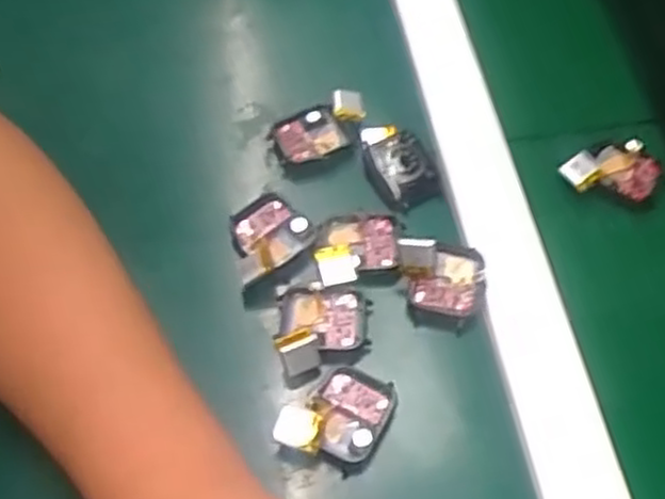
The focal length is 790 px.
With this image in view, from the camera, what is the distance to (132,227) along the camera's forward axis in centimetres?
46.0

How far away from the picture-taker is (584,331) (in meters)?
0.47

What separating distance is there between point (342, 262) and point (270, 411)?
0.08m

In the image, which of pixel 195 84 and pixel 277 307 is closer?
pixel 277 307

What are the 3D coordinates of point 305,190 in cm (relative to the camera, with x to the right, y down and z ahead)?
(-1.6, -3.4, 45.6)

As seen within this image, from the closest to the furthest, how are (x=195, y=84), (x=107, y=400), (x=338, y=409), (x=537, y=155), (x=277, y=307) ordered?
1. (x=107, y=400)
2. (x=338, y=409)
3. (x=277, y=307)
4. (x=537, y=155)
5. (x=195, y=84)

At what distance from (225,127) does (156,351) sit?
0.17 meters

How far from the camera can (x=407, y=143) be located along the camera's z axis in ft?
1.48

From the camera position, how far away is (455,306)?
40.7 centimetres

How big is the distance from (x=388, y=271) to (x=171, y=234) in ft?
0.42

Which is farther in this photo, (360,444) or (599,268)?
(599,268)

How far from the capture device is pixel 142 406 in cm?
33.9

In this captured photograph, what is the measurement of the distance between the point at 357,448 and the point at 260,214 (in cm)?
13.9

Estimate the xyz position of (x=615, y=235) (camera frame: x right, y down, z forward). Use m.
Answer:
(0.164, -0.008, 0.453)

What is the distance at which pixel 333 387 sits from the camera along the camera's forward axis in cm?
38.3

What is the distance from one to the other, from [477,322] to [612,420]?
0.472ft

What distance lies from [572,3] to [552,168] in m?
0.30

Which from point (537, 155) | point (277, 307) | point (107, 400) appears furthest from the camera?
point (537, 155)

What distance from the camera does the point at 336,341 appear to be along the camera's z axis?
0.40 metres

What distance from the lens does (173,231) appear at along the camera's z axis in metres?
0.45

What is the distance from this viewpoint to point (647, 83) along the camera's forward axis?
743 mm

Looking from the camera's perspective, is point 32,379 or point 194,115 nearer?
point 32,379

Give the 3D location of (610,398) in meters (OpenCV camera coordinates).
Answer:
(0.171, 0.092, 0.482)
